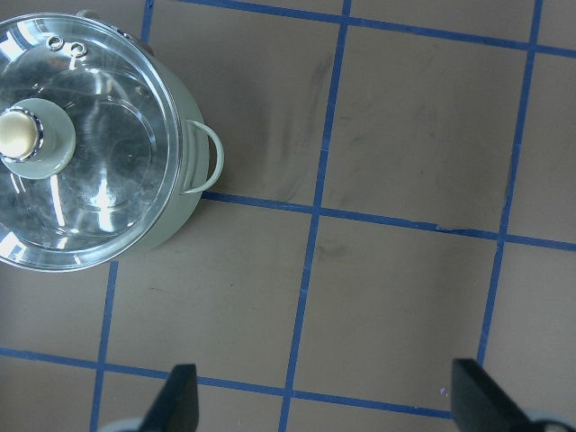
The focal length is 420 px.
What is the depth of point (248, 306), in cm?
52.9
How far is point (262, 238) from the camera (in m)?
0.53
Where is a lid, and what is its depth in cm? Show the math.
Position in the image: (91, 148)
Endpoints: (90, 20), (90, 265)
Size in pixels = 265 - 20 = 245 px
Actual size ≈ 23.0 cm
Depth = focal length * actual size / size in pixels = 420 * 23.0 / 245 = 39.4 cm
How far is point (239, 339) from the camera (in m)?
0.53
